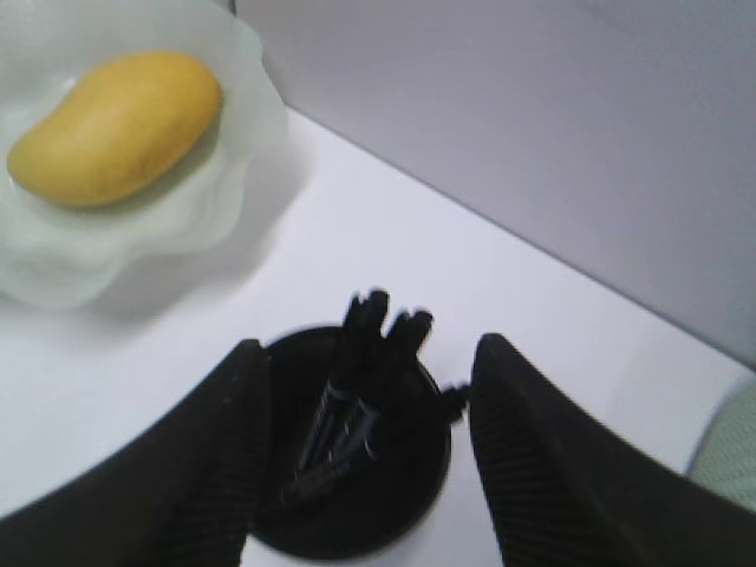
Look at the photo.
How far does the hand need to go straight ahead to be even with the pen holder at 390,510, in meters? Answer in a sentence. Along where the gripper points, the separation between its tips and the pen holder at 390,510 is 0.073 m.
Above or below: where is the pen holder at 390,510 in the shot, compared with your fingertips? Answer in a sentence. The pen holder at 390,510 appears below the fingertips in the shot.
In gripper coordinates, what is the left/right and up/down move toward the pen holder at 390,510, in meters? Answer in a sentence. To center the pen holder at 390,510 on the tool axis, the gripper moves 0.007 m to the right and 0.116 m down.
